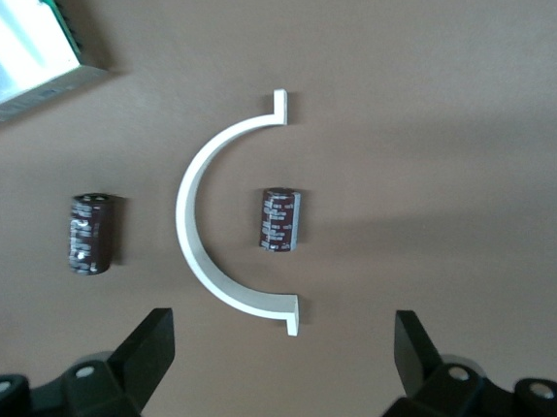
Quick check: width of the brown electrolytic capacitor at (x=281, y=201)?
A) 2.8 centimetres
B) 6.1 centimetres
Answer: A
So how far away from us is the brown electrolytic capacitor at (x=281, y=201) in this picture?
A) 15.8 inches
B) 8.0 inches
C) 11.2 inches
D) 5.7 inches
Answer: C
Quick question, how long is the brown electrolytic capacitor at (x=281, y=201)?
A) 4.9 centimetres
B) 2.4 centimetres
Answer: A
